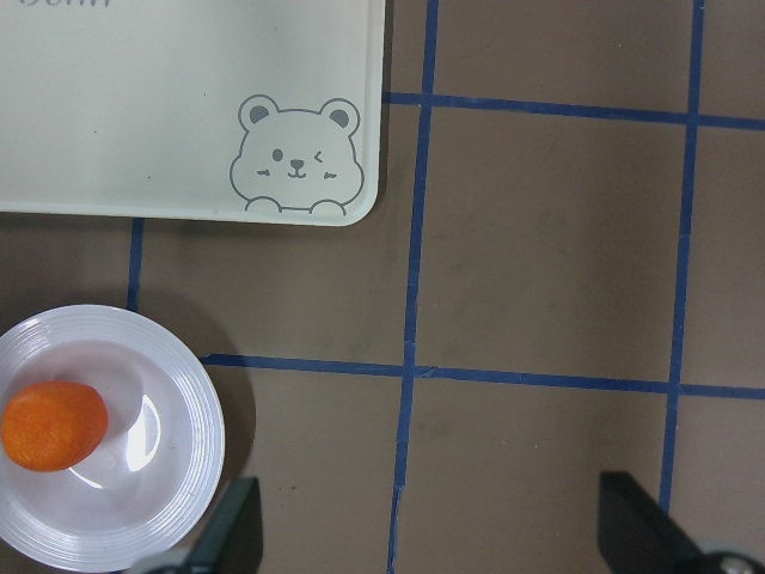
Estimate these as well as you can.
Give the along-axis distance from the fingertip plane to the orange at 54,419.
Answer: Around 25.9 centimetres
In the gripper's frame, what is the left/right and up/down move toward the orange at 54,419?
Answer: Left by 26.7 centimetres, down by 7.3 centimetres
